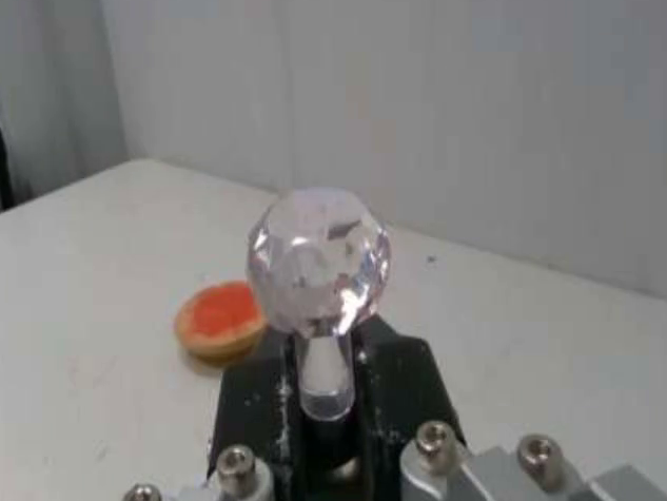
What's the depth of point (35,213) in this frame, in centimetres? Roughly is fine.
60cm.
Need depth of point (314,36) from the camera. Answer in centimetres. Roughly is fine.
49cm.
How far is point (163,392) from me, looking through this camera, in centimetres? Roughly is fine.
33cm.
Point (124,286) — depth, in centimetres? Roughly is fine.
44cm.
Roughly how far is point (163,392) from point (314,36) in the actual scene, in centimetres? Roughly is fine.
29cm.
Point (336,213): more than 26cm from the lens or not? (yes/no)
No.
